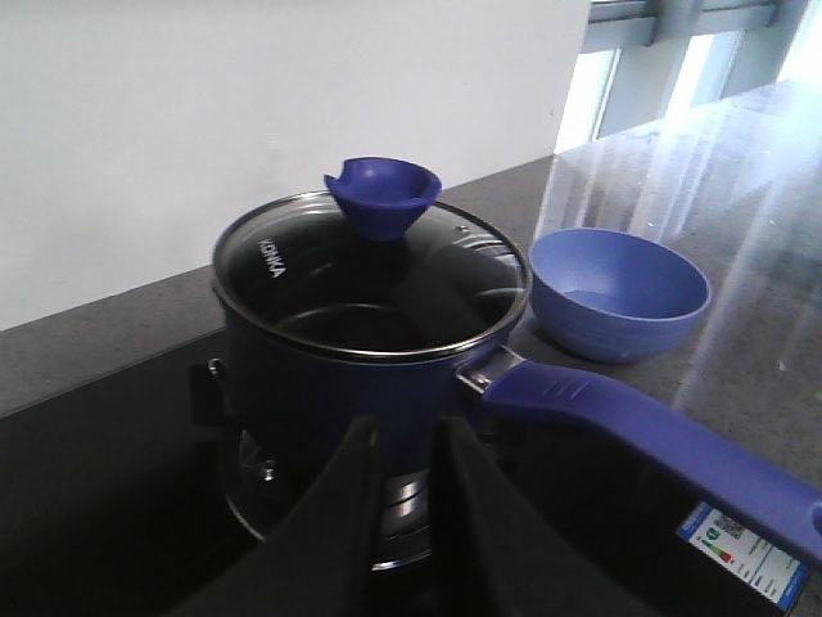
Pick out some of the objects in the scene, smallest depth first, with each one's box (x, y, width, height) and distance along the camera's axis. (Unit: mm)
- dark blue cooking pot: [214, 159, 608, 409]; 338 mm
- blue plastic bowl: [530, 228, 182, 134]; 582 mm

